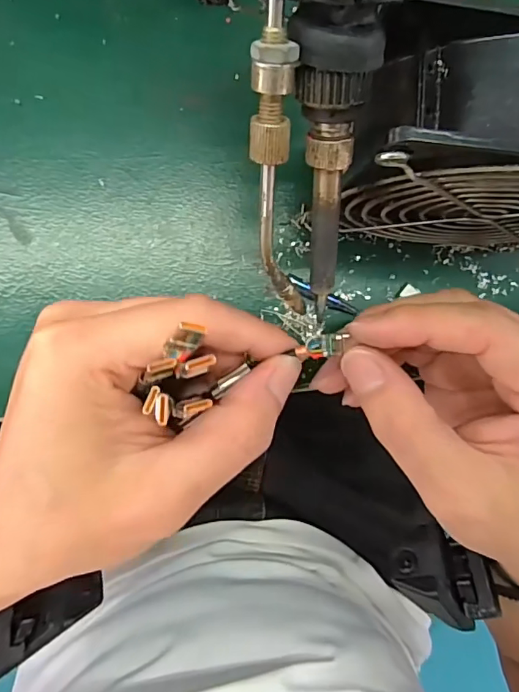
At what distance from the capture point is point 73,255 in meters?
0.22

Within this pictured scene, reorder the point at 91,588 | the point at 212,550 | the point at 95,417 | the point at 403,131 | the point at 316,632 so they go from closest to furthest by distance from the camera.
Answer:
the point at 403,131 → the point at 95,417 → the point at 91,588 → the point at 316,632 → the point at 212,550

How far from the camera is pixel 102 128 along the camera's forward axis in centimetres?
21.6

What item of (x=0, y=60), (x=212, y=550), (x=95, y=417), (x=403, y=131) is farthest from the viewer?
(x=212, y=550)

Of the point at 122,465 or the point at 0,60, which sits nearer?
the point at 122,465

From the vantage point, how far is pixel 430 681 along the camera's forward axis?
504 millimetres

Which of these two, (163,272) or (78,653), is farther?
(78,653)

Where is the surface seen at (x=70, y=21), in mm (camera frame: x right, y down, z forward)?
(-84, -147, 209)

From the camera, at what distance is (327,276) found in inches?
5.94

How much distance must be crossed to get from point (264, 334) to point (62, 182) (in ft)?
0.40

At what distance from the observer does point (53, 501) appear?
15.8 centimetres

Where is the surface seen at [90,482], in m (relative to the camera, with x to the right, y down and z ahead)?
(-0.049, 0.039, 0.160)

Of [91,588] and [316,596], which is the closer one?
[91,588]

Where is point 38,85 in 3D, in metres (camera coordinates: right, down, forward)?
(-0.097, -0.116, 0.211)

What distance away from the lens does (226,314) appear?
163mm

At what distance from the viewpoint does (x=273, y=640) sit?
347mm

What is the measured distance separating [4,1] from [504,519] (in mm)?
291

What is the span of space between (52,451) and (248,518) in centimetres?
31.3

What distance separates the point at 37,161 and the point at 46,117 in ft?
0.07

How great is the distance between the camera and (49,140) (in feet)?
0.71

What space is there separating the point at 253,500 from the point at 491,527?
28.6 cm

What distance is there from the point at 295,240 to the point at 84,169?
0.10m

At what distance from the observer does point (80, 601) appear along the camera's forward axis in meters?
0.27
